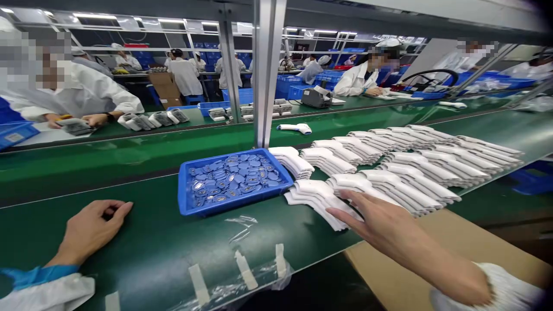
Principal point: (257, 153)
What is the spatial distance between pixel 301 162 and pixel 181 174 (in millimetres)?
317

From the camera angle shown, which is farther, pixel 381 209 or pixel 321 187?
pixel 321 187

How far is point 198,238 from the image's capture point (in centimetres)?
27.3

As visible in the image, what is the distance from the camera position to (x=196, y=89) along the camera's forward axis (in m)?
2.94

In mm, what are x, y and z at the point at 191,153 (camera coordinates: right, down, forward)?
(-355, 1, 720)

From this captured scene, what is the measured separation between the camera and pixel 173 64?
2556mm

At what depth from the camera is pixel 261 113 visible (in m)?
0.34

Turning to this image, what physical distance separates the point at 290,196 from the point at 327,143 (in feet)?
0.90

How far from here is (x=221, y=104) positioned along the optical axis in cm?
86.9

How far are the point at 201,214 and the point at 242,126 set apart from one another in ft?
1.92

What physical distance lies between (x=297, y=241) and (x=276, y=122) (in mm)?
920

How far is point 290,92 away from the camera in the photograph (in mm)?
2323

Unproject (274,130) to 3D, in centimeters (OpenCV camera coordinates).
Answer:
(8.5, -16.0, 70.2)

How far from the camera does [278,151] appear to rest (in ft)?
1.42

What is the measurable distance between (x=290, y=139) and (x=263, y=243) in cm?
54.0

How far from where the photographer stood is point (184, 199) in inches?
10.80

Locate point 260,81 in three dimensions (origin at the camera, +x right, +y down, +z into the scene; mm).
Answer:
(6, -196, 275)

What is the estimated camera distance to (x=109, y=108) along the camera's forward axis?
0.88 metres

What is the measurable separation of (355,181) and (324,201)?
4.04 inches
